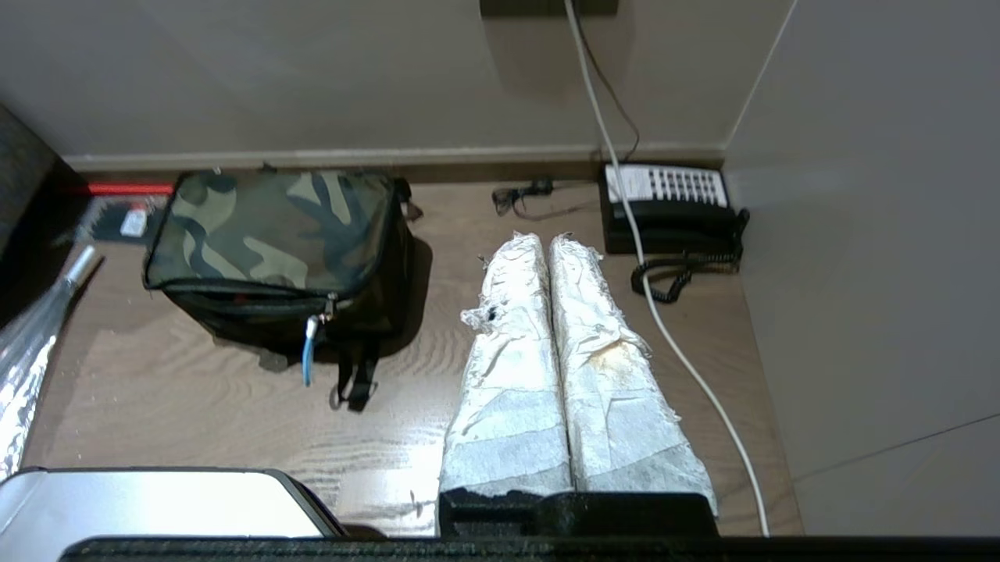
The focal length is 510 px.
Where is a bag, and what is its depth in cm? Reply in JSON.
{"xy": [279, 258], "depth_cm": 65.5}
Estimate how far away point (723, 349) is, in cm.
75.7
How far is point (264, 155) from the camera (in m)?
0.878
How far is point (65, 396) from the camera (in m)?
0.756
